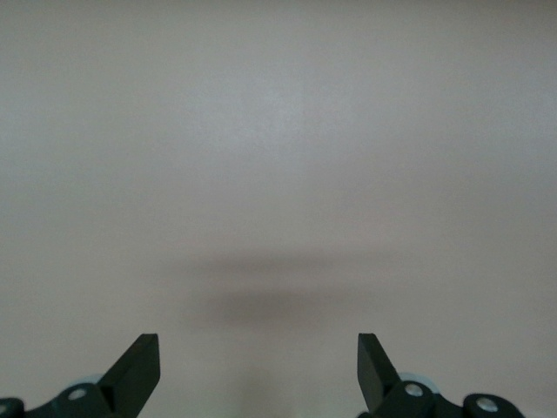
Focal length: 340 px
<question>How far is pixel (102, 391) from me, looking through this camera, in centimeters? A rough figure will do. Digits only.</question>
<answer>11</answer>
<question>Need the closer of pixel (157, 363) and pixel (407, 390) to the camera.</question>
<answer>pixel (407, 390)</answer>
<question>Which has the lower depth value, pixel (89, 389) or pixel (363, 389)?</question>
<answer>pixel (89, 389)</answer>
